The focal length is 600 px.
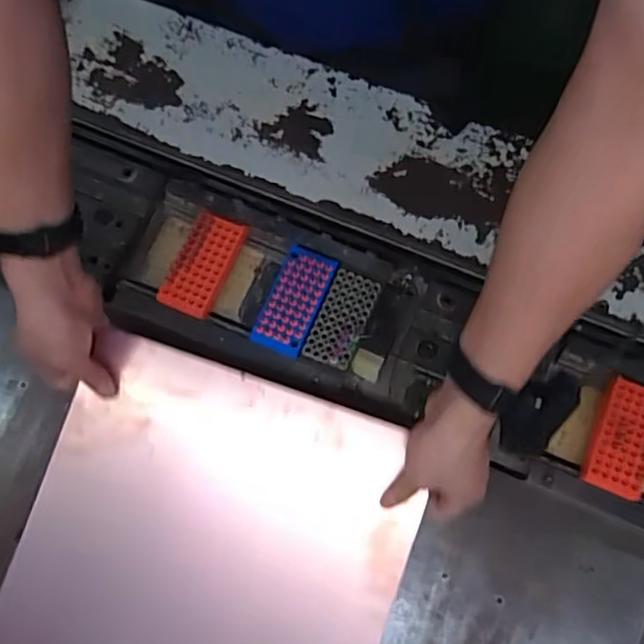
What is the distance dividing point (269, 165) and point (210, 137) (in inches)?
2.89

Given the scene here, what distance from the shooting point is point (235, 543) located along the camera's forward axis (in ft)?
1.919

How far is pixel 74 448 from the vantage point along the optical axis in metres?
0.582

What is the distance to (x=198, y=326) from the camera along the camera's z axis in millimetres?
655

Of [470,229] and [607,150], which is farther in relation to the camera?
[470,229]

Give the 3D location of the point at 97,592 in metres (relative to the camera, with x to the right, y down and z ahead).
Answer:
(-0.219, 0.265, 0.598)

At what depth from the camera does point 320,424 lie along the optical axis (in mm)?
567

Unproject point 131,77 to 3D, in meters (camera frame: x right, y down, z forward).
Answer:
(-0.207, -0.267, 0.663)

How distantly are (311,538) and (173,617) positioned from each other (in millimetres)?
169

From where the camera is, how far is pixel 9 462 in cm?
62.5

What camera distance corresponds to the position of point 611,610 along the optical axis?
0.569 metres

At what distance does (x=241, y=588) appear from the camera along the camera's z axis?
58.8 cm

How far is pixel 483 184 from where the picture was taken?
0.620 meters

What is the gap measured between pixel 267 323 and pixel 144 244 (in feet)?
0.603

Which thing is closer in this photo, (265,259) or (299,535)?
(299,535)

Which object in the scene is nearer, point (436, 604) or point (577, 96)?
point (577, 96)

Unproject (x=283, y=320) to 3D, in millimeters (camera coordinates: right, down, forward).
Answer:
(-40, -1, 636)

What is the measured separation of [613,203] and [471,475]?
24.5 cm

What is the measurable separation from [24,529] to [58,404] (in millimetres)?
127

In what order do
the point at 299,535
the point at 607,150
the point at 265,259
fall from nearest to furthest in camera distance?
the point at 607,150 → the point at 299,535 → the point at 265,259

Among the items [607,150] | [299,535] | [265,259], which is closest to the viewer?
[607,150]

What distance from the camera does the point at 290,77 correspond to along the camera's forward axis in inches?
25.97

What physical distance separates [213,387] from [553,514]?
1.173 ft
